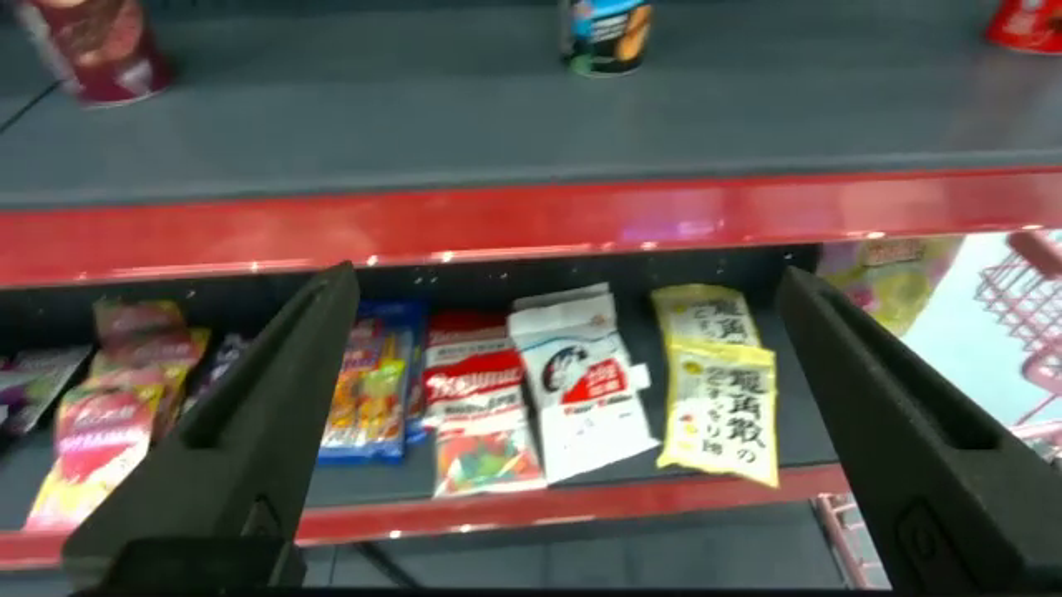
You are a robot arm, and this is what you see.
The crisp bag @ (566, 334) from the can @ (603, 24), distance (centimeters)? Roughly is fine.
Close to 39cm.
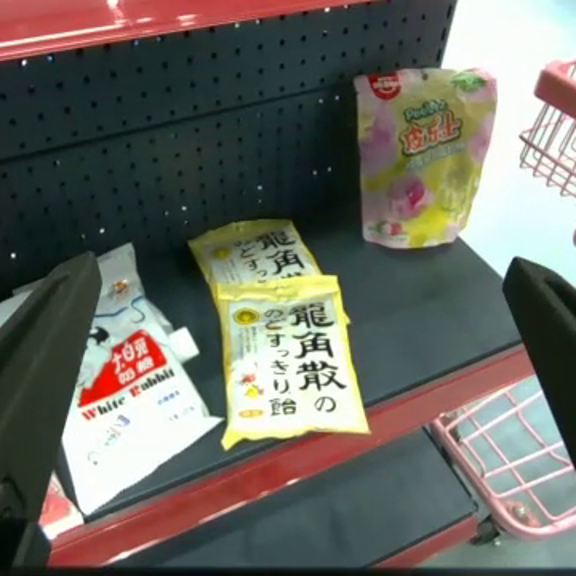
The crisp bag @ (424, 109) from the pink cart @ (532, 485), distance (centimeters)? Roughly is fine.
Close to 66cm.
